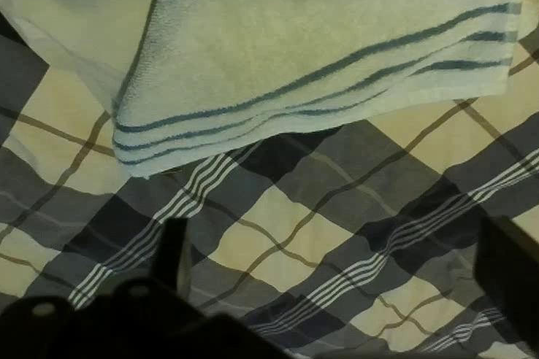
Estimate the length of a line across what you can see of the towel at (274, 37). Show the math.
Physical size ≈ 27.0 cm
Endpoints: (143, 37), (515, 37)
Size in the image = 515 - 143 = 372 px
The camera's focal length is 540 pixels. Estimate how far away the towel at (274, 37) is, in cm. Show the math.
Depth = focal length · physical size / size in the image = 540 · 27.0 / 372 = 39.2 cm
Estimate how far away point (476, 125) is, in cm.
60.3
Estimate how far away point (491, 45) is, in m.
0.40
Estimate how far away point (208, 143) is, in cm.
49.0
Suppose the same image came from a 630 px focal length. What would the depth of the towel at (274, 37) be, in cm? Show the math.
Depth = focal length · physical size / size in the image = 630 · 27.0 / 372 = 45.7 cm
